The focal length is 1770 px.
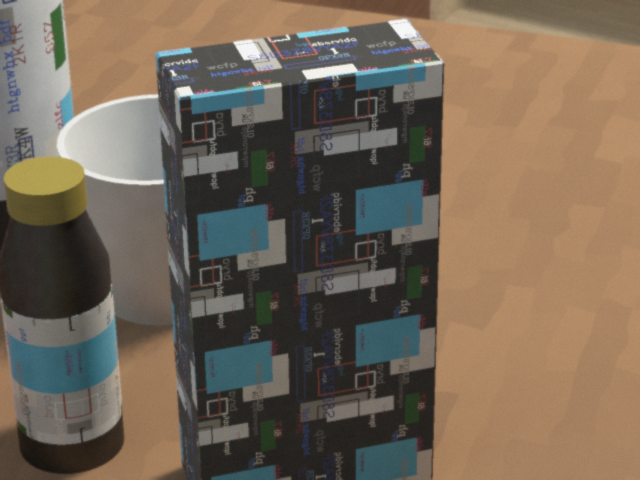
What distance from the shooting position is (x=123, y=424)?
72.3cm

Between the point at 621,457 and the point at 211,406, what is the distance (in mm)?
175

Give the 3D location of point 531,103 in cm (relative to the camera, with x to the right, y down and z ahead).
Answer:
(11.8, -7.6, 98.4)

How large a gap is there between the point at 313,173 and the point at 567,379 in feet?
0.653

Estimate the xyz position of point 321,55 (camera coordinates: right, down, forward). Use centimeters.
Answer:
(0.1, -6.4, 61.2)

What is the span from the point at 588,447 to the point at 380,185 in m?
0.165

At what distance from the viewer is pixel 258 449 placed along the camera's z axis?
66.8 cm

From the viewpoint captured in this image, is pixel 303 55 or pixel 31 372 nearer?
pixel 303 55

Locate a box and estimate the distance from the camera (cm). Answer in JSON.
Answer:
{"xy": [304, 252], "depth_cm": 62.9}

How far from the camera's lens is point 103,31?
3.523 feet

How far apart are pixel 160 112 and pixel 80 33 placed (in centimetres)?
46.2

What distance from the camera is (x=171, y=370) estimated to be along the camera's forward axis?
768 millimetres

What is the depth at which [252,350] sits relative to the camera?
644 millimetres

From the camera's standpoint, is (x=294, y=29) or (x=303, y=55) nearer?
(x=303, y=55)

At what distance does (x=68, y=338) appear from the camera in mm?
674

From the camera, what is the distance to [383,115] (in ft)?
2.002

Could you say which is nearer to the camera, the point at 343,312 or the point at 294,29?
the point at 343,312

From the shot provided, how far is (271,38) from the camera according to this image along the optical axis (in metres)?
0.624
